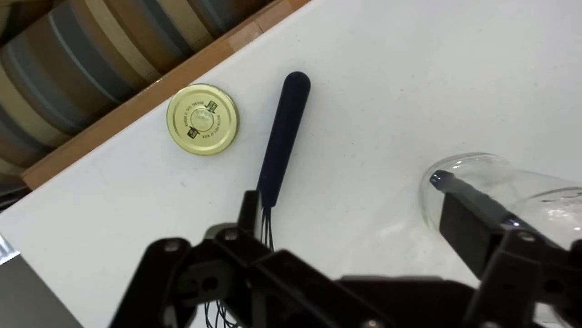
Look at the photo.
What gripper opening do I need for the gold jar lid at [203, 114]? 2.6 inches wide.
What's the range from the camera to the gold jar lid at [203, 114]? Roughly 12.2 inches.
